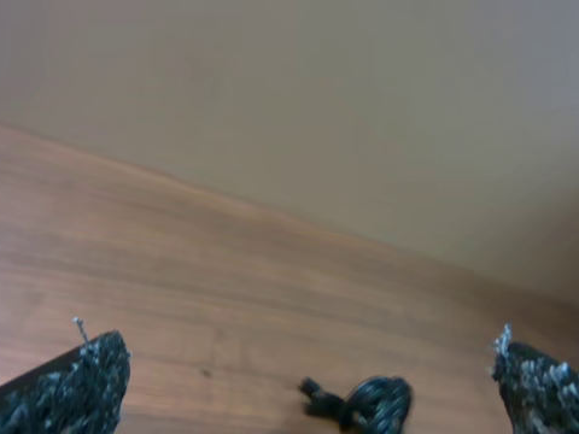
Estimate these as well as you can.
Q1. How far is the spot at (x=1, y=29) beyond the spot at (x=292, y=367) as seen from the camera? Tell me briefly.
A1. Estimated 9.3 cm.

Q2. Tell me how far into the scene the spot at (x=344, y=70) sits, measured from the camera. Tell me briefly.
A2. Maybe 56.6 cm.

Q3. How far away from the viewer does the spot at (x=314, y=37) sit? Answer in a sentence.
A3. It's about 54.0 cm away.

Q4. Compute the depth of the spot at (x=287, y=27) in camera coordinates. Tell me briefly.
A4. 53.1 cm from the camera.

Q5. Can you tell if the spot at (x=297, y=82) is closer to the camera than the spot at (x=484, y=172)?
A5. yes

